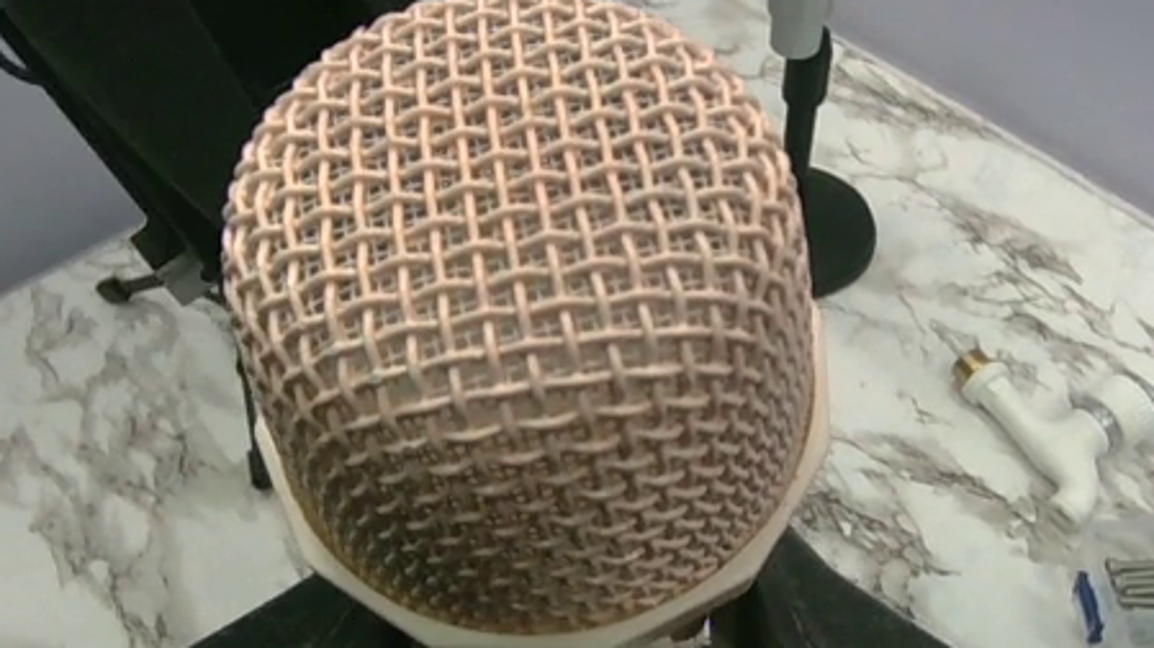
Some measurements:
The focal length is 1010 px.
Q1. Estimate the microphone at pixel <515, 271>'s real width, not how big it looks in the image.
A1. 4.9 cm.

